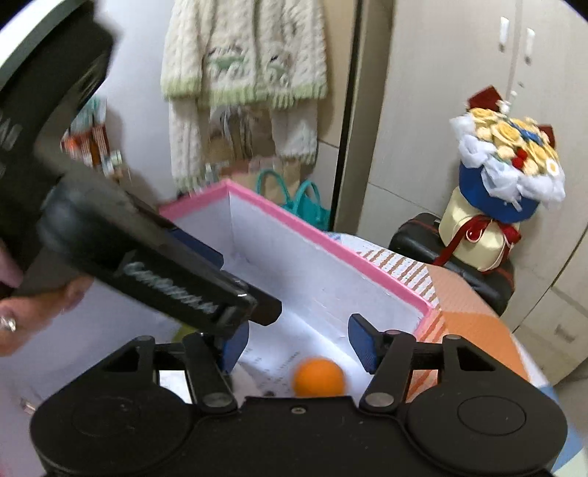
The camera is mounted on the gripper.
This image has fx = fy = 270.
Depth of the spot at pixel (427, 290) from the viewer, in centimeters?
31.1 cm.
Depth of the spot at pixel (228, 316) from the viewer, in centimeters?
9.8 cm.
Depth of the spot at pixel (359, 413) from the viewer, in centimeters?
5.3 cm.
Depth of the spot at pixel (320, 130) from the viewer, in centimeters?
101.8 cm.
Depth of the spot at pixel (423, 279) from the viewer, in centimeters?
32.6 cm.
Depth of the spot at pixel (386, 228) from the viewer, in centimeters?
90.4 cm.
